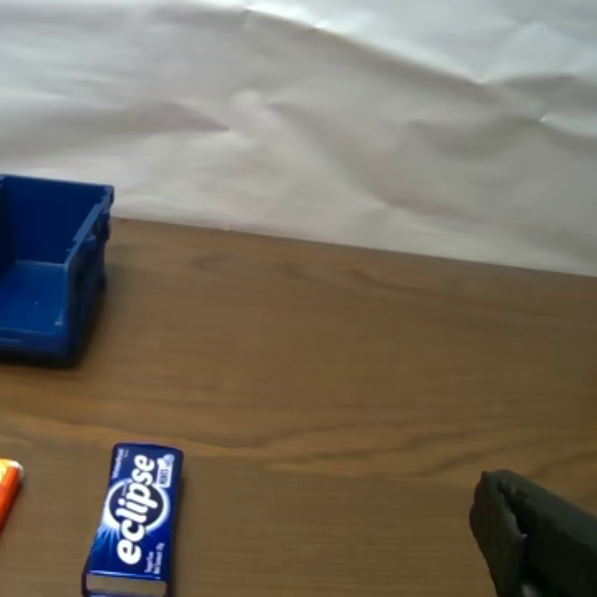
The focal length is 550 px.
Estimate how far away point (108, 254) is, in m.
0.537
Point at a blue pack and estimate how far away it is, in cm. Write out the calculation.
Position in the image: (131, 556)
Edges: (102, 518), (173, 525)
Apparent size = √((173 − 102)² + (525 − 518)²) = 71 px
Actual size ≈ 3.4 cm
Distance from the camera = focal length × actual size ÷ apparent size = 550 × 3.4 ÷ 71 = 26.3 cm
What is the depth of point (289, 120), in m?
0.562
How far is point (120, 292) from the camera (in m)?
0.479
